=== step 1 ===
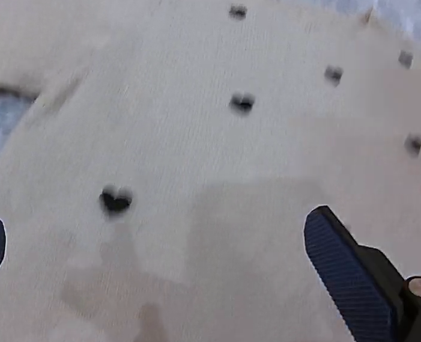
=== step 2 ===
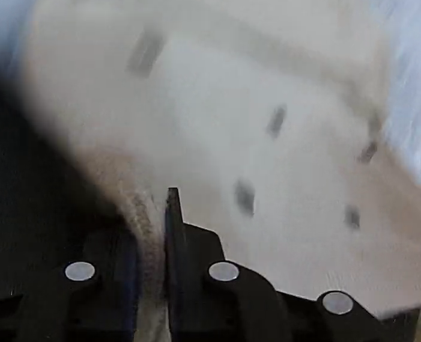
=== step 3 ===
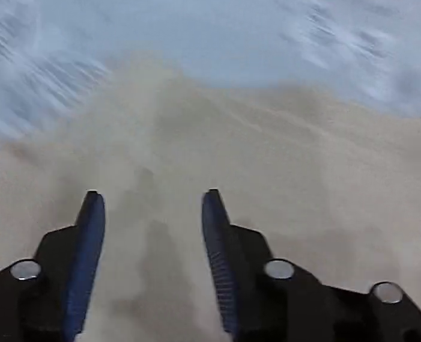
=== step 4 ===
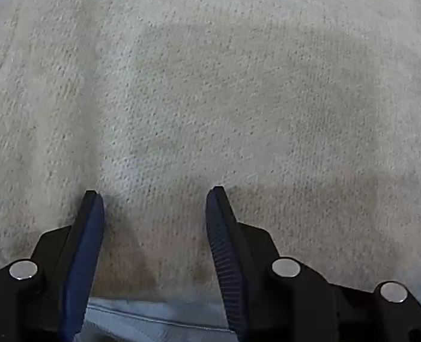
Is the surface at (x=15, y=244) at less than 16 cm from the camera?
Yes.
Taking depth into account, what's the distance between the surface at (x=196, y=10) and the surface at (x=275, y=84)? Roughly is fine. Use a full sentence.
Taking depth into account, the surface at (x=196, y=10) and the surface at (x=275, y=84) are 4 cm apart.
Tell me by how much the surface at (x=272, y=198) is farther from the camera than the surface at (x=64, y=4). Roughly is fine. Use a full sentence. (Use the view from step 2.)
The distance from the camera to the surface at (x=272, y=198) minus the distance to the surface at (x=64, y=4) comes out to 10 cm.
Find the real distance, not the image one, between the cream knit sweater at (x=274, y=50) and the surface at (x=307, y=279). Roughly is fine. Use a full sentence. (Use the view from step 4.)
The vector from the cream knit sweater at (x=274, y=50) to the surface at (x=307, y=279) has a length of 10 cm.
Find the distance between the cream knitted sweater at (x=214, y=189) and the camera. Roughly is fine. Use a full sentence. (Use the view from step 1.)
Looking through the camera, the cream knitted sweater at (x=214, y=189) is about 26 cm away.
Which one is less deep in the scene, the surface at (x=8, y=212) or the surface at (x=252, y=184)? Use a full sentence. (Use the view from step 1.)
Comparing the surface at (x=8, y=212) and the surface at (x=252, y=184), the smaller distance from the camera belongs to the surface at (x=8, y=212).
